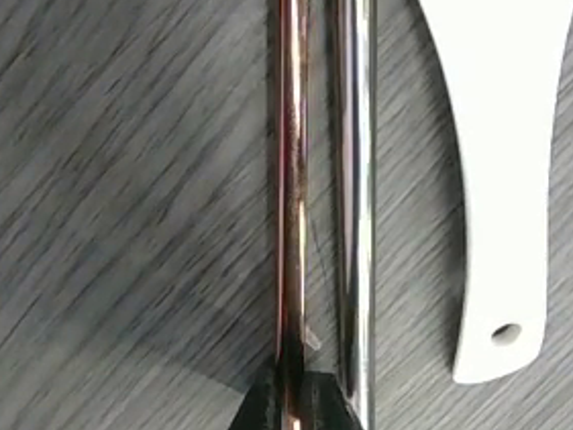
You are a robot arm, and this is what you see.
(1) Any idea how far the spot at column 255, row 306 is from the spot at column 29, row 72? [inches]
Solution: 2.1 in
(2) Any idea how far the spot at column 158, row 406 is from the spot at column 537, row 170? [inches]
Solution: 3.1 in
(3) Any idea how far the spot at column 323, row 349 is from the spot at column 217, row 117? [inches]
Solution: 1.9 in
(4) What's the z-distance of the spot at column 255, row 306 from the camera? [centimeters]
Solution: 13.9 cm
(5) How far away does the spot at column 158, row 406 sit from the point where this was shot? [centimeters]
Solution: 14.4 cm
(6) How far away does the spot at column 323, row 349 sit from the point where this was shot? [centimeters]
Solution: 14.5 cm
